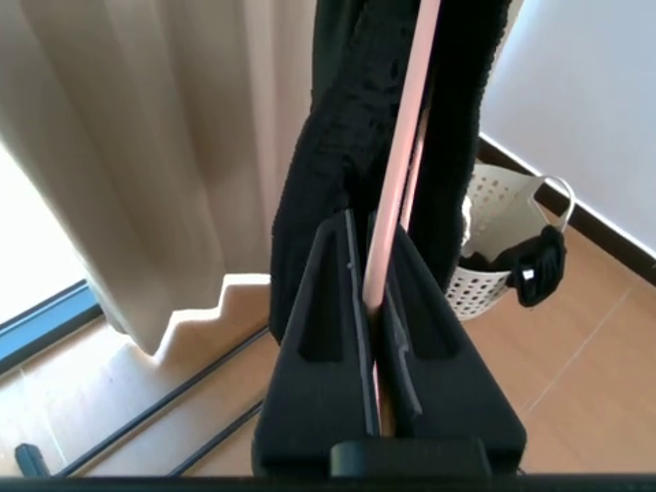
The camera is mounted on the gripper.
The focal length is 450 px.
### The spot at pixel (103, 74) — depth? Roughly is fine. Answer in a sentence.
Along the camera's viewing axis, the spot at pixel (103, 74) is 0.66m out.

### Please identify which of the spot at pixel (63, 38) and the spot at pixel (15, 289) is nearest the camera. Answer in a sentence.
In the depth comparison of the spot at pixel (63, 38) and the spot at pixel (15, 289), the closer one is the spot at pixel (63, 38).

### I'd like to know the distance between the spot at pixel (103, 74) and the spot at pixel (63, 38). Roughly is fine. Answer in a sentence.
Taking depth into account, the spot at pixel (103, 74) and the spot at pixel (63, 38) are 0.06m apart.

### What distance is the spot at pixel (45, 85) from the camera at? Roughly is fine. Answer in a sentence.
The camera depth at the spot at pixel (45, 85) is 0.64m.

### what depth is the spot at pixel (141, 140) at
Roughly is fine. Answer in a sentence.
Relative to the camera, the spot at pixel (141, 140) sits at a depth of 0.76m.

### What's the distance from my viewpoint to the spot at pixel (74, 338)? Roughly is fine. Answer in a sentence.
The distance from the camera to the spot at pixel (74, 338) comes out to 1.22m.

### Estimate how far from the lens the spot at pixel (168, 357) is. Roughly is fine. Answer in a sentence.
The spot at pixel (168, 357) is at a depth of 1.20m.

